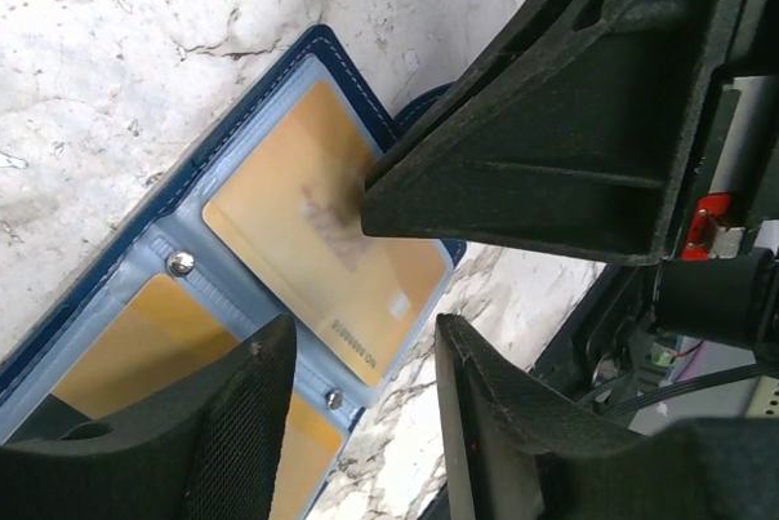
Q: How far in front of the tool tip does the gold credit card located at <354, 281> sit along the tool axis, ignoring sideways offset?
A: 2.4 centimetres
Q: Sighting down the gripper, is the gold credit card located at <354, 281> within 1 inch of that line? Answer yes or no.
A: Yes
